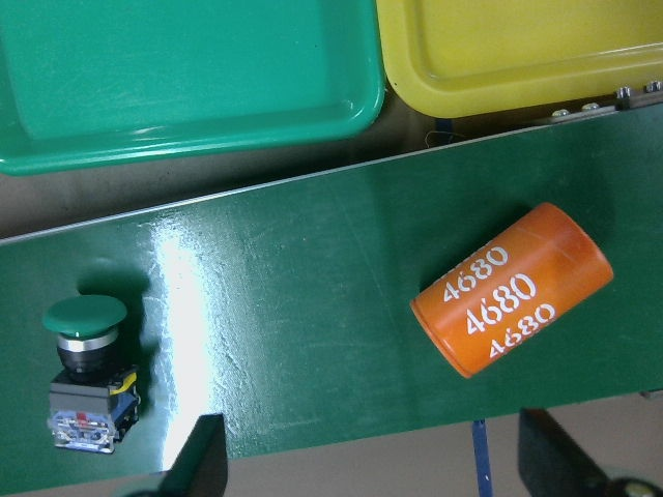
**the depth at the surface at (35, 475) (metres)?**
Estimated at 0.280 m.

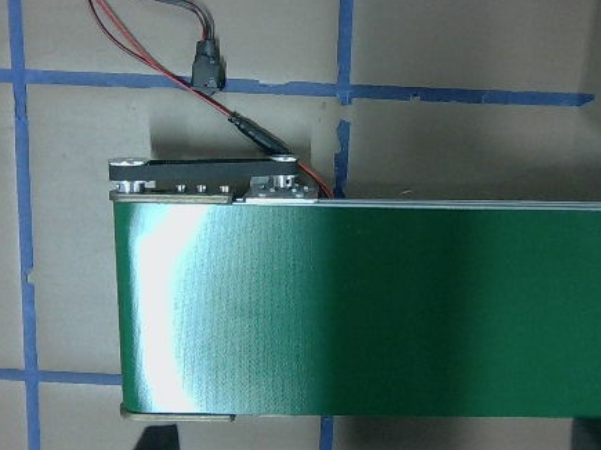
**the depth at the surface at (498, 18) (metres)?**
Estimated at 0.454 m.

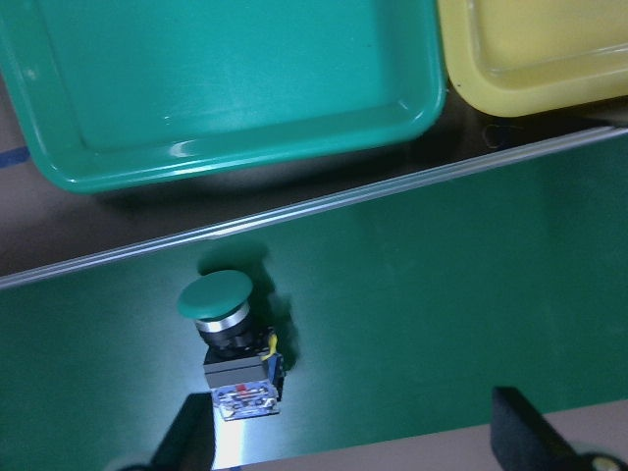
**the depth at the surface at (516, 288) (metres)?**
Estimated at 0.238 m.

